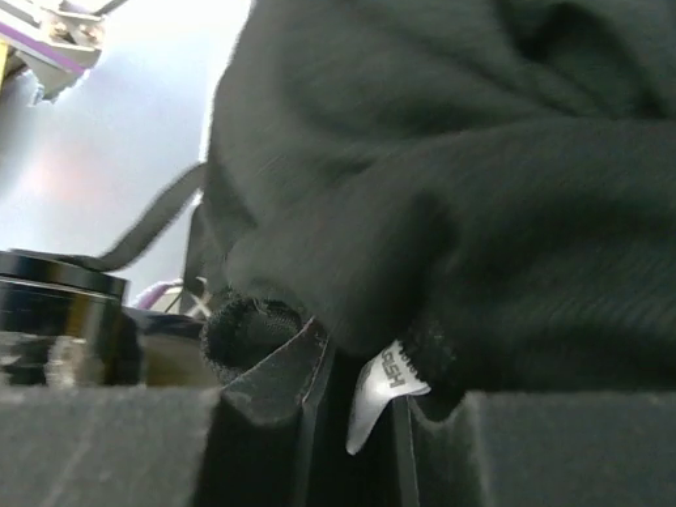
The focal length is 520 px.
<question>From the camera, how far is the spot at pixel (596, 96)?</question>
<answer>It's about 4.5 inches away.</answer>
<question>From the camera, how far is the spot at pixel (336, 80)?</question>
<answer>It's about 4.5 inches away.</answer>
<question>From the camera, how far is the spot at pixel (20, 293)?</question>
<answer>It's about 5.9 inches away.</answer>
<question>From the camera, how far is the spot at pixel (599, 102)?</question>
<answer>It's about 4.5 inches away.</answer>
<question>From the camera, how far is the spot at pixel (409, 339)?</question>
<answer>It's about 3.8 inches away.</answer>
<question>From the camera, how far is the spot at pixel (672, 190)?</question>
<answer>It's about 3.4 inches away.</answer>
